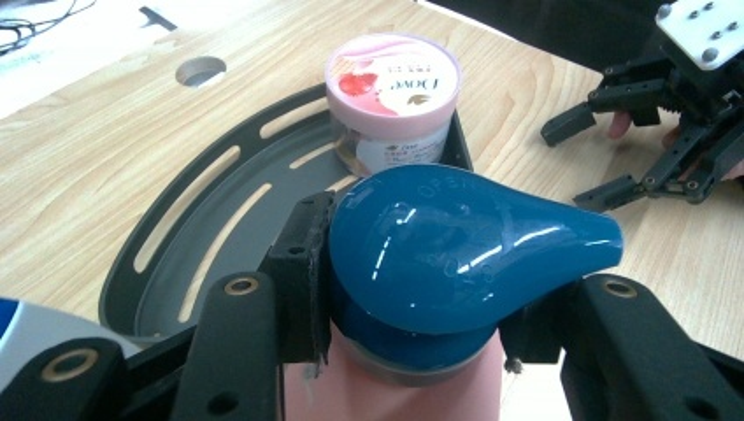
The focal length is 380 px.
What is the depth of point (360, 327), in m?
0.076
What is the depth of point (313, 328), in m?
0.075
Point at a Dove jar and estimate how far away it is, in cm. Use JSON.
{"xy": [392, 72], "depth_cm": 26.7}
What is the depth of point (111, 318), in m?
0.214
